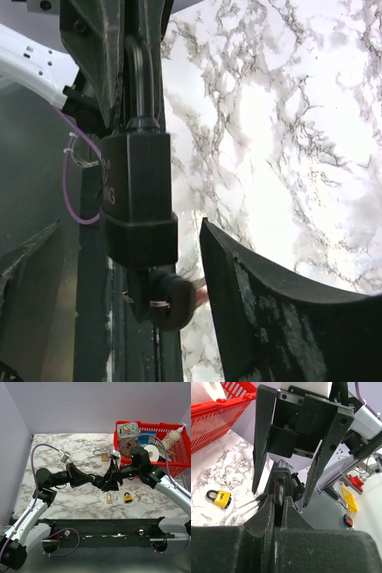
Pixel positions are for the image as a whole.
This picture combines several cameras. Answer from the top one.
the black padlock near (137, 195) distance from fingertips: 0.044 m.
